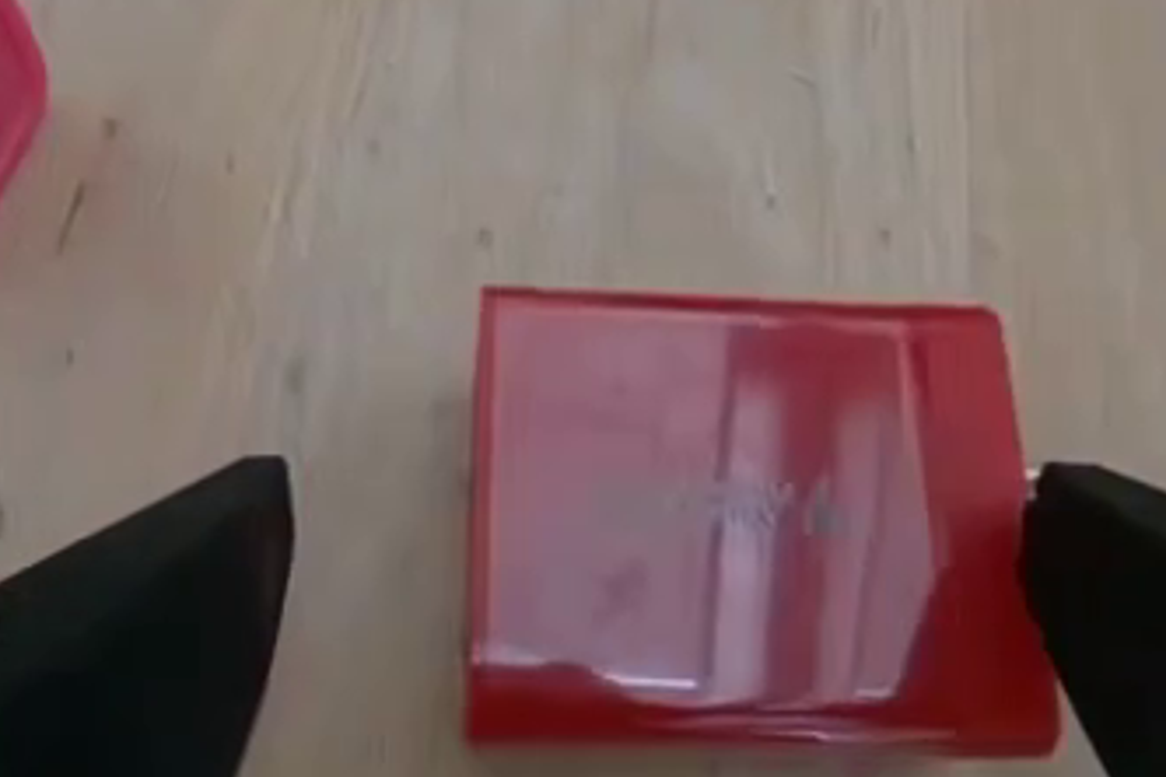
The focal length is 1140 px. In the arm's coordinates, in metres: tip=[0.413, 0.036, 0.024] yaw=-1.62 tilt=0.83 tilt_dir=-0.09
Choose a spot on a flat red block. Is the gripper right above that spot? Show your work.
Flat red block: at (747, 561)
Where the gripper would land: (649, 502)
Error right in the image ≈ 0.008 m
Error up in the image ≈ -0.007 m
Image right, in the arm's axes = (cos(yaw), sin(yaw)) = (cos(-1.62), sin(-1.62)) = (-0.049, -0.999)
Image up, in the arm's axes = (-sin(yaw), cos(yaw)) = (0.999, -0.049)
Move = error right × image right + error up × image up = 0.008 × (-0.049, -0.999) + (-0.007) × (0.999, -0.049) = (-0.007, -0.008) m
New position = tip + move = (0.413, 0.036) + (-0.007, -0.008) = (0.406, 0.028) m
Length of the move = √((-0.007)² + (-0.008)²) = 0.011 m
Lined up (within 0.02 m)? 0.011 < 0.02, so yes
